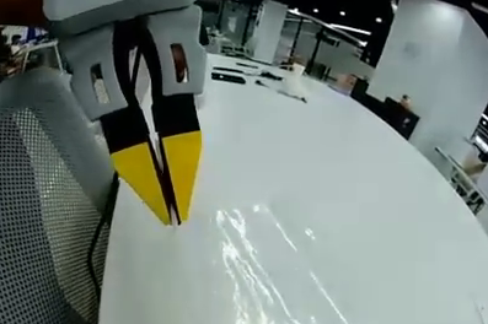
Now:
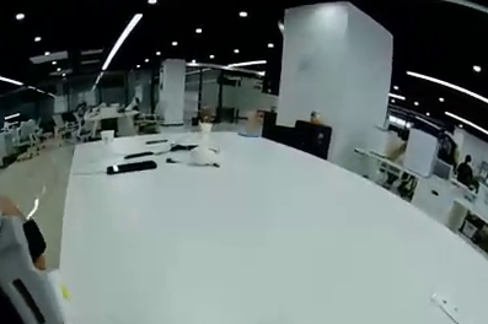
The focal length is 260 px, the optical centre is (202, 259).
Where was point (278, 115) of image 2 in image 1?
[370, 86]
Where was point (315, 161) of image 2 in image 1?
[396, 136]
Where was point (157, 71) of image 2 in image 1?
[256, 8]
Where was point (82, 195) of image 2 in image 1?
hidden
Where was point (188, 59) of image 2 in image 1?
[291, 6]
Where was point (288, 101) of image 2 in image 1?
[383, 76]
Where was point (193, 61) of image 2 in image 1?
[295, 10]
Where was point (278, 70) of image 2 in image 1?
[381, 45]
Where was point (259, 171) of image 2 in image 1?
[344, 120]
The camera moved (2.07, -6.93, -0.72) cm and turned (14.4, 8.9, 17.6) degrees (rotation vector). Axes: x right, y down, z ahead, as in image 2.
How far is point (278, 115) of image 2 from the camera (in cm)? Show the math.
Same point in image 1: (370, 86)
Lens distortion: too large to triangulate
Depth by eye ≈ 271.6 cm
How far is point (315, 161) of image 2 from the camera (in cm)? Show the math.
Same point in image 1: (396, 136)
Lens distortion: too large to triangulate
Depth by eye ≈ 110.9 cm
